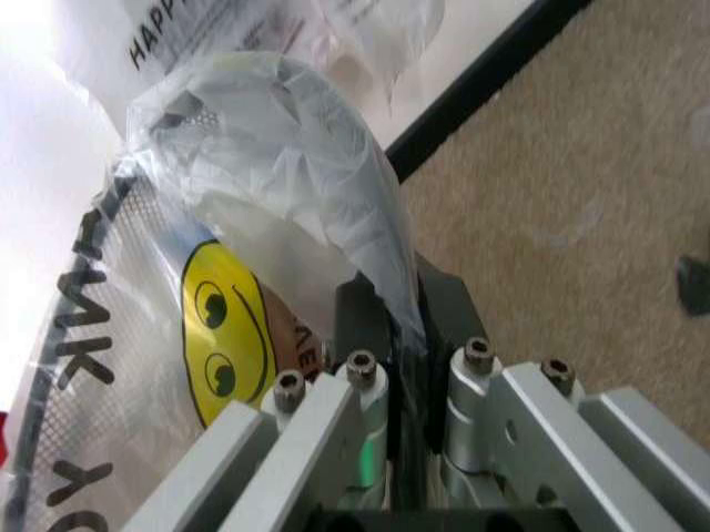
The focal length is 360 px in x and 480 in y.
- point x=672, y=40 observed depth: 34.3 centimetres
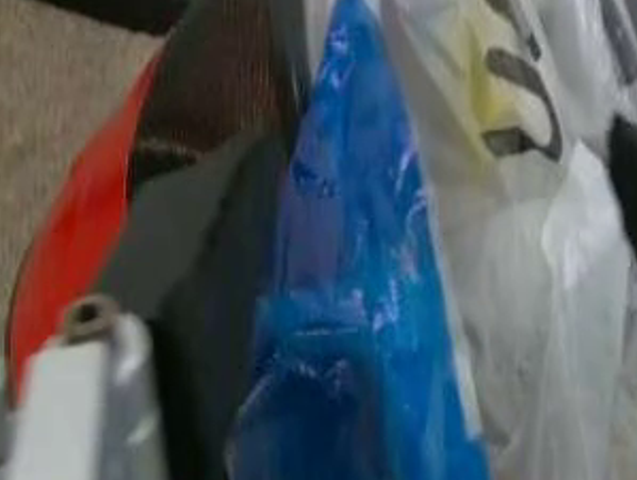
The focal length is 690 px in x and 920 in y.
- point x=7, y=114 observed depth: 50.6 centimetres
